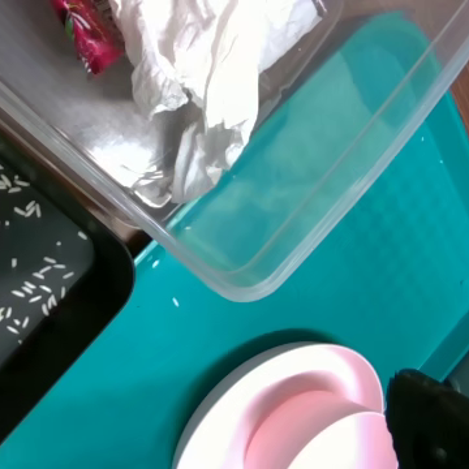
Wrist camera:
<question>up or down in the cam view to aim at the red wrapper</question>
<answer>Up</answer>
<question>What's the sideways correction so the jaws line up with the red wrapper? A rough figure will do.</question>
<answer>Left 4 cm</answer>
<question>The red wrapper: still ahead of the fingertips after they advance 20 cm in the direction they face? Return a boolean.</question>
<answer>False</answer>
